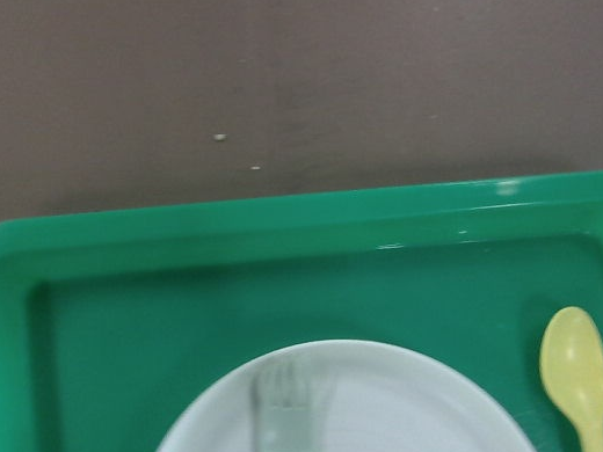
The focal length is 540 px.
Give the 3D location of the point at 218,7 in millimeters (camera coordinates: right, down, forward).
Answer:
(-47, -124, 308)

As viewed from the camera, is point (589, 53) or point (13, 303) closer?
point (13, 303)

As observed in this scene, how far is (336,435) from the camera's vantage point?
10.22 inches

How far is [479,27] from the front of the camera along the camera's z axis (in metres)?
0.31

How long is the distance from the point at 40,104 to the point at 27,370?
144mm

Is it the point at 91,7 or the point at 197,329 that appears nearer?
the point at 197,329

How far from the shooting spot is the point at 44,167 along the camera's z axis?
0.29 metres

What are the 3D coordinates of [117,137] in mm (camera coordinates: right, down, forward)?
(-101, -49, 297)

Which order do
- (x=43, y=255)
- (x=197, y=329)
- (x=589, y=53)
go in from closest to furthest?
(x=43, y=255)
(x=197, y=329)
(x=589, y=53)

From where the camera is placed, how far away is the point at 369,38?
30.6 centimetres

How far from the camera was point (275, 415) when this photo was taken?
258 mm

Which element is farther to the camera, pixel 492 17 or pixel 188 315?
pixel 492 17

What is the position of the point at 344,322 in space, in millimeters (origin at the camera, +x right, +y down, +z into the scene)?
(22, 50, 276)

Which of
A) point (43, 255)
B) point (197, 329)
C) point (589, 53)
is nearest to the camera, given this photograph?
point (43, 255)

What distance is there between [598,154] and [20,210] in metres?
0.31

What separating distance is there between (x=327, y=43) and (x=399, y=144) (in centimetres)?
7.0

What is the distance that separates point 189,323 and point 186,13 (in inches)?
6.85

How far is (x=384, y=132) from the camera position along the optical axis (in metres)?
0.30

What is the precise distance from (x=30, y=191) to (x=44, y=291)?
0.186 feet

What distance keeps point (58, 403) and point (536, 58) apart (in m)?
0.31

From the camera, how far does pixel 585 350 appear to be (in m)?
0.27

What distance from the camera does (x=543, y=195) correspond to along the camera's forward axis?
0.860 feet

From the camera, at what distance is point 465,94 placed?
0.985 feet
